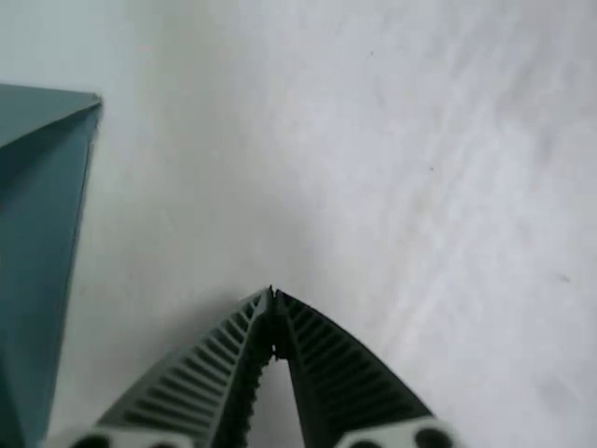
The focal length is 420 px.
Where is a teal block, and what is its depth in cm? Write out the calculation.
Location: (38, 234)
Endpoints: (50, 89), (50, 410)
Apparent size = 410 − 89 = 321 px
True size ≈ 12.6 cm
Distance = focal length × true size ÷ apparent size = 420 × 12.6 ÷ 321 = 16.5 cm
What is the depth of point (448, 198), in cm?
13.0
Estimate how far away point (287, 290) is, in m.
0.14
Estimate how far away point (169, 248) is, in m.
0.15
